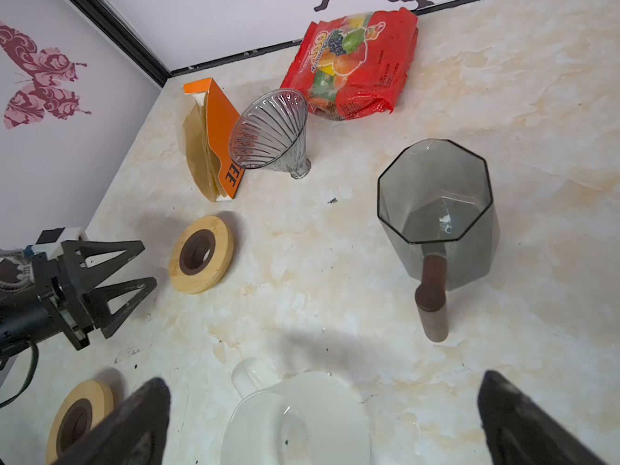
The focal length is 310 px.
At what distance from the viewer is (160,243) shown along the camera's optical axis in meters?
0.513

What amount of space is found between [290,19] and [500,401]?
63.3 cm

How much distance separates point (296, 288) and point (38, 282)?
0.258 meters

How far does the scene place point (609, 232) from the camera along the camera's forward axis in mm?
243

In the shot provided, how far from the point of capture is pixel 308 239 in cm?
38.1

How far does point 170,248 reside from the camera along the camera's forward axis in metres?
0.495

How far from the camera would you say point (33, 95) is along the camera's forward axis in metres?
0.603

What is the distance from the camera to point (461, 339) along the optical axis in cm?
26.7

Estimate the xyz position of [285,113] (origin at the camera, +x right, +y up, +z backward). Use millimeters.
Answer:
(-31, 143, -394)

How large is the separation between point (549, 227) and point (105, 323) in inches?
19.15

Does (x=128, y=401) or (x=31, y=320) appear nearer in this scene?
(x=128, y=401)

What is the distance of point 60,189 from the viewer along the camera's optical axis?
0.655 meters

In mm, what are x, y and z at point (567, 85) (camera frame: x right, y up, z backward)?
(261, 139, -299)

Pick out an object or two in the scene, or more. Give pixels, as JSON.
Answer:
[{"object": "clear jug", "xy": [295, 435]}]

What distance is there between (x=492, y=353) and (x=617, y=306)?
93 mm

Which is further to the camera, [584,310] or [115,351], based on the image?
[115,351]

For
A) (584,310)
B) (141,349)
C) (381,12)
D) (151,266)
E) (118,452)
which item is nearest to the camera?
(118,452)

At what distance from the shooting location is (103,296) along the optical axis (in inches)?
16.48
